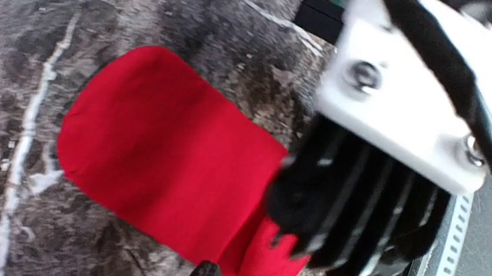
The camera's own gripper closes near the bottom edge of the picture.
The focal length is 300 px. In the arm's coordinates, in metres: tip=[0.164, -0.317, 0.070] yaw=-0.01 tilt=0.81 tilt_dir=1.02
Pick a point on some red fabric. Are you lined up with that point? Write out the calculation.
Red fabric: pixel (153, 143)
Going straight down, the gripper lands at: (223, 244)
Offset right in the picture ≈ -0.035 m
Offset up in the picture ≈ 0.049 m
Picture right, in the arm's axes = (cos(yaw), sin(yaw)) = (cos(-0.01), sin(-0.01)) = (1.000, -0.010)
Picture up, in the arm's axes = (-sin(yaw), cos(yaw)) = (0.010, 1.000)
Move = offset right × picture right + offset up × picture up = -0.035 × (1.000, -0.010) + 0.049 × (0.010, 1.000) = (-0.035, 0.049) m
New position = tip + move = (0.164, -0.317) + (-0.035, 0.049) = (0.129, -0.268) m
Distance to move = √((-0.035)² + 0.049²) = 0.060 m
Lined up (within 0.02 m)? 0.060 ≥ 0.02, so no
